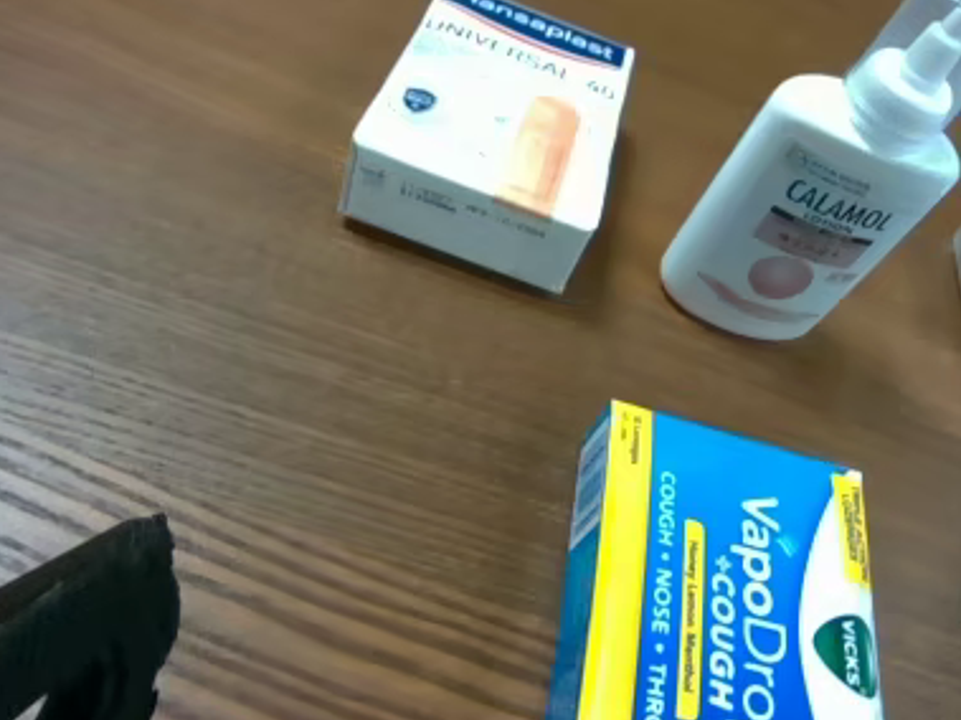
Which half of a non-mirrored copy of this photo contains the blue-yellow Vapo box at (718,597), left or right?
right
If the two vertical halves of the frame changed places, would the Calamol bottle at (838,171) be found to the left of the centre line?
yes
